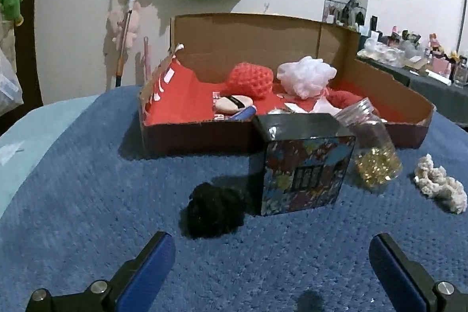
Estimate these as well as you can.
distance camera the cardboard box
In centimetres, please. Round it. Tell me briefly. The depth of the cardboard box is 23cm.
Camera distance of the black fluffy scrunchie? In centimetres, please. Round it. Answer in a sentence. Measured from the camera, the black fluffy scrunchie is 15cm away.
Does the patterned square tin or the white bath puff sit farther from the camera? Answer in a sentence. Of the patterned square tin and the white bath puff, the camera is farther from the white bath puff.
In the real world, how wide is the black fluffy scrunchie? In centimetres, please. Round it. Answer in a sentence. The real-world width of the black fluffy scrunchie is close to 4cm.
